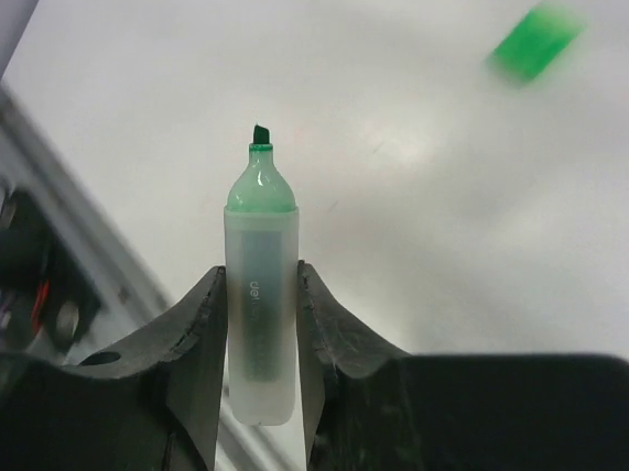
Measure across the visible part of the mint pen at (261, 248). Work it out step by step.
Real size ≈ 10.0 cm
Opposite edges: (261, 127), (261, 424)
Size in the image = 424 - 127 = 297 px
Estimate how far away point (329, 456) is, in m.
0.07
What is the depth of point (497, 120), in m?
0.24
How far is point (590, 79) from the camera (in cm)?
21.5
